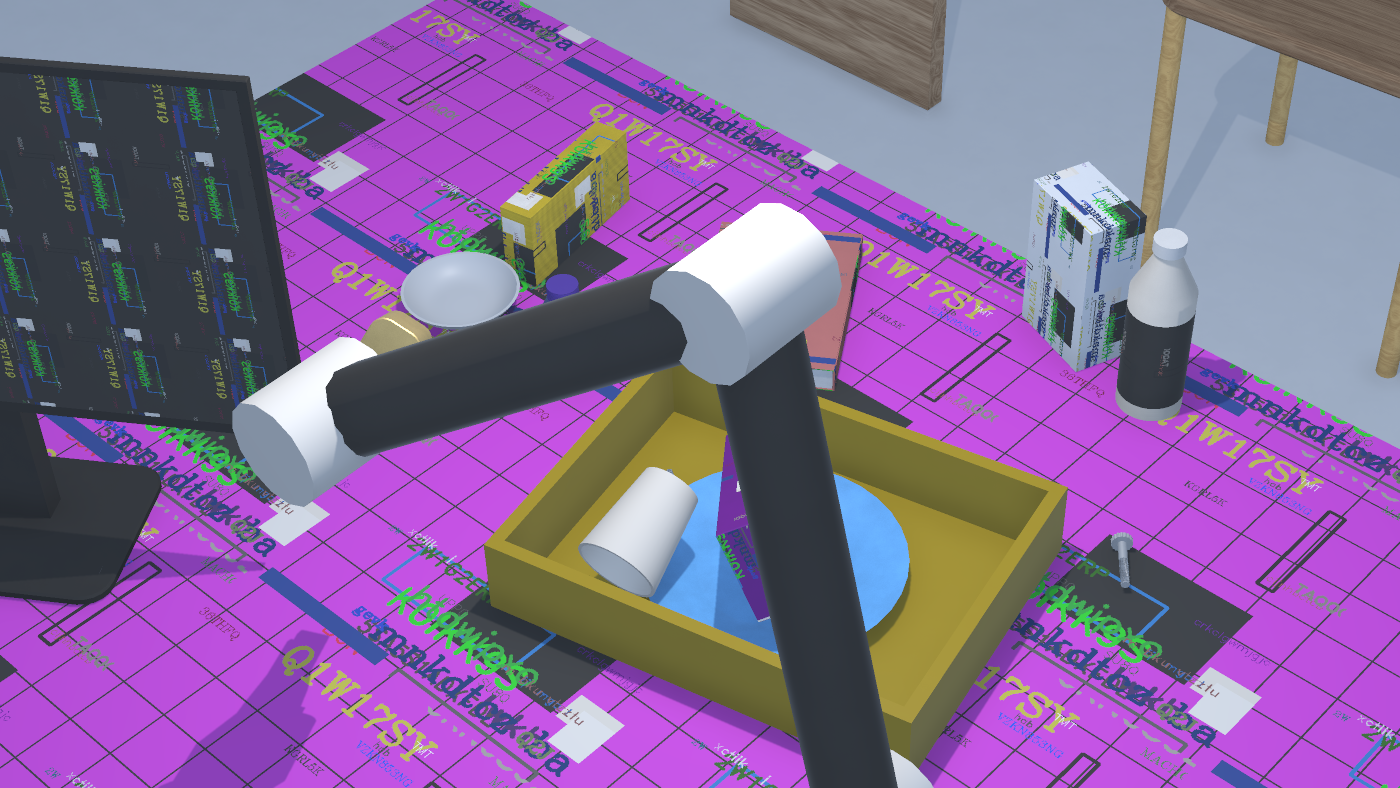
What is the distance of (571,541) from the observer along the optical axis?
207.4cm

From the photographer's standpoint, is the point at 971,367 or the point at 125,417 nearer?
the point at 125,417

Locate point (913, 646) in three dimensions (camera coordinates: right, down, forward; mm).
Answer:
(179, 212, 1973)

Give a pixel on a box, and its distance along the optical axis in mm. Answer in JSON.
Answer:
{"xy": [1081, 263], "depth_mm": 2153}

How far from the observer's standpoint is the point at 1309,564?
2037 millimetres

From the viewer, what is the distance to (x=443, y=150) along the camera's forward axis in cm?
252.3

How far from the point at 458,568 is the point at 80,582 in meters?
0.327

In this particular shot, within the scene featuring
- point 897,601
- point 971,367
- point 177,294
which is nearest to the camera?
point 177,294

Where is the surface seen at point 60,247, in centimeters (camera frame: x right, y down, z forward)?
(-50.8, -11.6, 186.6)

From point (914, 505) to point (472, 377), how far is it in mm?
679

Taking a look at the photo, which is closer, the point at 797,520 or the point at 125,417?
the point at 797,520

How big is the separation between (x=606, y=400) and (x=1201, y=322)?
131.3 cm

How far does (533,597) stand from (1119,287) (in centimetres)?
62.9

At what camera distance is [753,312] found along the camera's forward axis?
1.425 metres

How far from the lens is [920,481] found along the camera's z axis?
2.081 m

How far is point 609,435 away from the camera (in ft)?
6.860

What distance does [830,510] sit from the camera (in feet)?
5.061

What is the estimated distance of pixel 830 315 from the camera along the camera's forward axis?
2262mm
